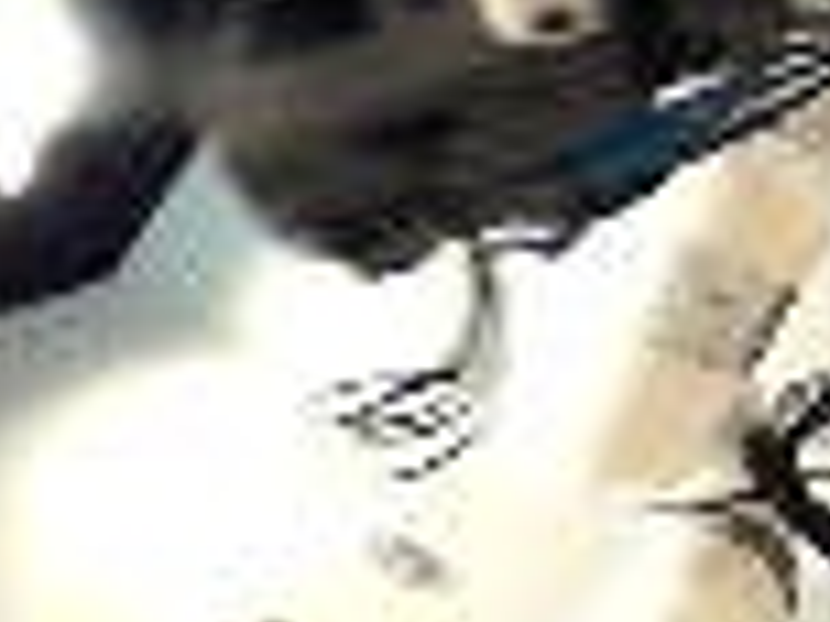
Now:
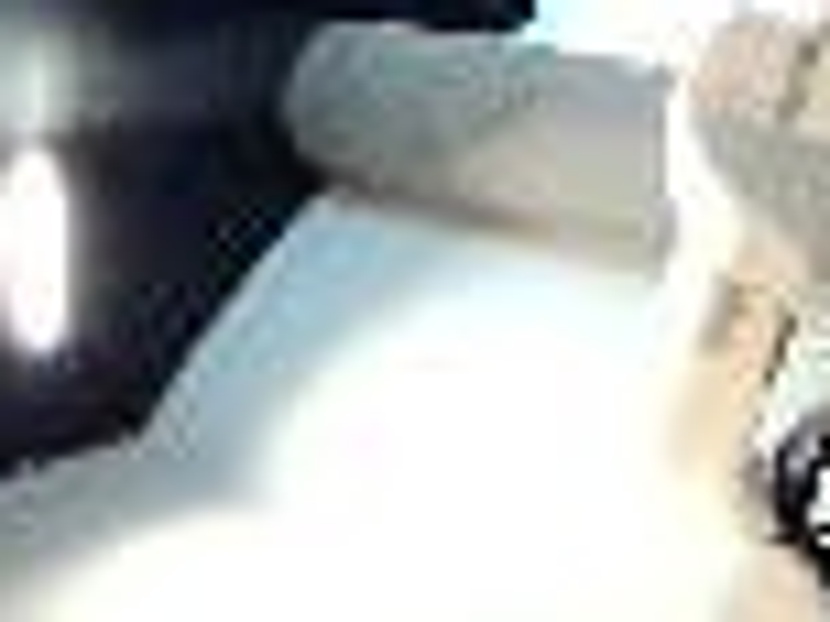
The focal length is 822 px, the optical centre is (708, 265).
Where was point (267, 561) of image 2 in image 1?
[244, 405]
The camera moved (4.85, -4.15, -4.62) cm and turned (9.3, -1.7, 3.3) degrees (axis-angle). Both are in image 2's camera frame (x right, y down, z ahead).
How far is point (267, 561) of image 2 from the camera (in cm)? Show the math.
In image 1: (244, 405)
Lens distortion: too large to triangulate
Estimated depth ≈ 205.2 cm
